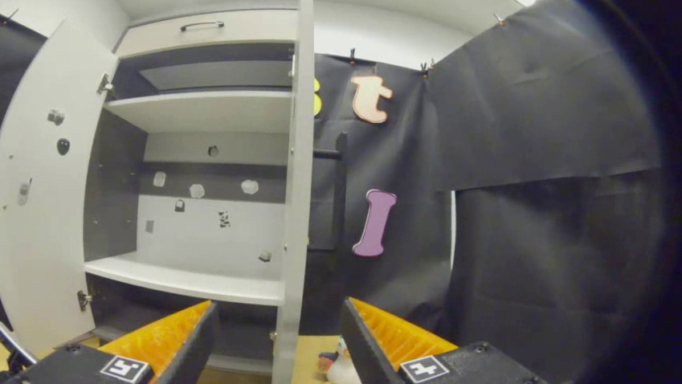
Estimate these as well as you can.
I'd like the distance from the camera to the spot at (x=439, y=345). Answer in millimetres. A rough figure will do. 91 millimetres.
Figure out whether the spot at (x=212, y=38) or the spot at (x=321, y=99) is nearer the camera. The spot at (x=212, y=38).
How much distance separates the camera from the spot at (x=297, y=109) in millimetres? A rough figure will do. 209 millimetres.
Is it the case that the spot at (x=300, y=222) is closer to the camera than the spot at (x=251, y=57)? Yes.
